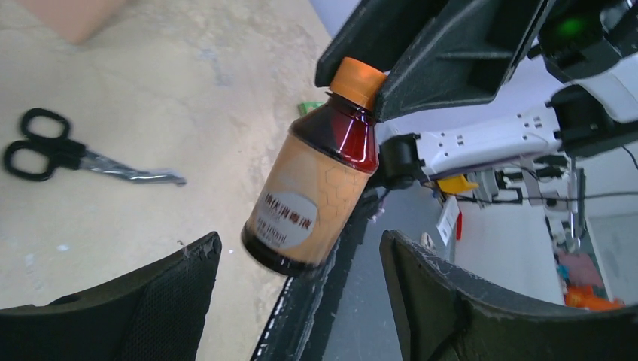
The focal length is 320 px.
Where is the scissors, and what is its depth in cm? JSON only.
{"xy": [67, 153], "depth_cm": 27.4}
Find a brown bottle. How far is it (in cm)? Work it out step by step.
Location: (326, 163)
Opposite edges: (266, 266), (377, 70)
Size in the image = sqrt((377 - 266)**2 + (266 - 70)**2) = 225 px
Real size ~ 9.6 cm
Distance = focal length * real size / size in the image = 320 * 9.6 / 225 = 13.7 cm
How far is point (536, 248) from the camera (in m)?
2.619
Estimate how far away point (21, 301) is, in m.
0.236
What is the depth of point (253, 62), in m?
0.493
